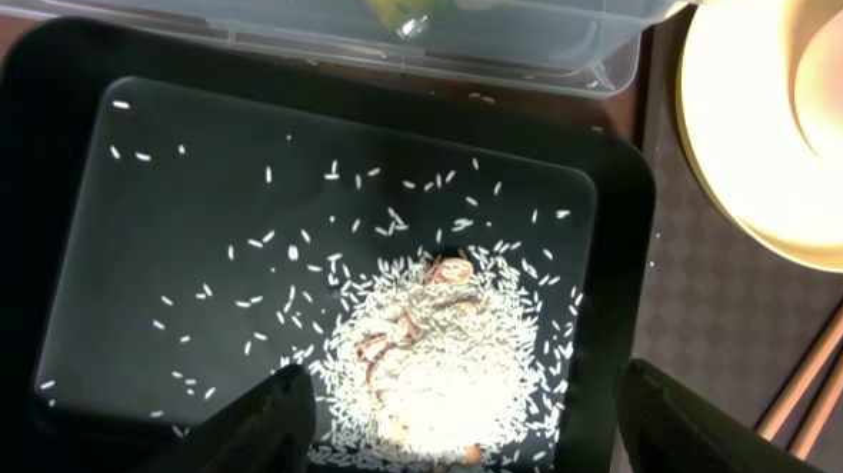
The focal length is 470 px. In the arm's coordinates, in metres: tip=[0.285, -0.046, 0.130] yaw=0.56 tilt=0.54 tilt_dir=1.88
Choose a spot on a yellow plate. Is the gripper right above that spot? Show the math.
Yellow plate: pixel (823, 212)
Spot straight below the gripper: (417, 308)
Error right in the image: about 0.230 m
Error up in the image: about 0.052 m
Image right, in the arm's axes = (cos(yaw), sin(yaw)) = (cos(0.56), sin(0.56)) = (0.847, 0.531)
Image up, in the arm's axes = (-sin(yaw), cos(yaw)) = (-0.531, 0.847)
Move = error right * image right + error up * image up = 0.230 * (0.847, 0.531) + 0.052 * (-0.531, 0.847) = (0.167, 0.166) m
Target = tip + move = (0.285, -0.046) + (0.167, 0.166) = (0.452, 0.120) m
Distance to move = sqrt(0.167^2 + 0.166^2) = 0.235 m
Lined up (within 0.02 m)? 0.235 >= 0.02, so no
